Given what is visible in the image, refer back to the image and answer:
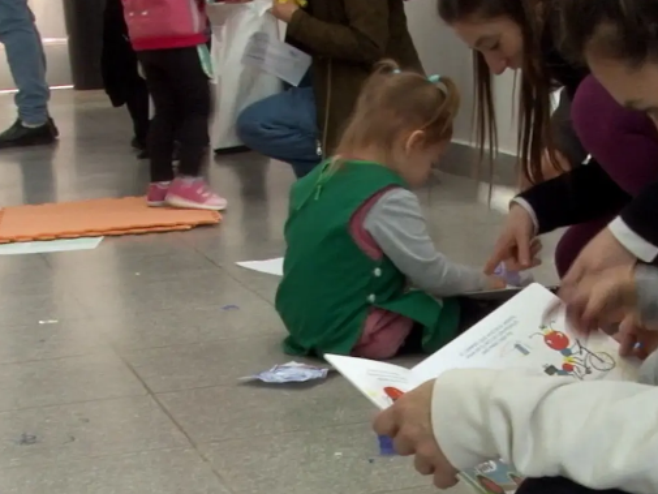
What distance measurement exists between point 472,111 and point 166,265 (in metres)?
1.17

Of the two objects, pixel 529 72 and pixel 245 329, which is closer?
pixel 529 72

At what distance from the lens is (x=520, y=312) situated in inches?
50.4

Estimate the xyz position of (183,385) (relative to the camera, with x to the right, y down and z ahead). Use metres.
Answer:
(-0.20, 0.19, 1.86)

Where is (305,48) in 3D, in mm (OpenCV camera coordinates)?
(-55, -469, 3200)

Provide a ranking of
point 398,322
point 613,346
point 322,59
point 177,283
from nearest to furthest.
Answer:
point 613,346 → point 398,322 → point 177,283 → point 322,59

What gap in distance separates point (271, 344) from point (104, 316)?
0.38 meters

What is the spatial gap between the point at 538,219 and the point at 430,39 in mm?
2238

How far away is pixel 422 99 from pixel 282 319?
40 centimetres

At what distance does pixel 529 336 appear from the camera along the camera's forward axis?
1.25m

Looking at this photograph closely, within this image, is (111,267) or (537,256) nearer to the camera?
(537,256)

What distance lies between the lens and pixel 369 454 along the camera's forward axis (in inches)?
60.3

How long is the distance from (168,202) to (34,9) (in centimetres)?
391

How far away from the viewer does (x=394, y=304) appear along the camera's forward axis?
1.96 meters

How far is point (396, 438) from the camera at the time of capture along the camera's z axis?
2.95 ft

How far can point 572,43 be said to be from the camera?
0.81m

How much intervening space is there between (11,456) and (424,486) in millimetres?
510

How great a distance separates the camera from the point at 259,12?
3579mm

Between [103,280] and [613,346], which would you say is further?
[103,280]

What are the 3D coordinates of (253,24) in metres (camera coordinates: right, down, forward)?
(-0.20, -0.59, 3.60)

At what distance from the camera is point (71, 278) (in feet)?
8.55

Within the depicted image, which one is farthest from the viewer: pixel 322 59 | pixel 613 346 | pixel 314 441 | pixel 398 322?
pixel 322 59

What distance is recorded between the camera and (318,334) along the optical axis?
6.34ft
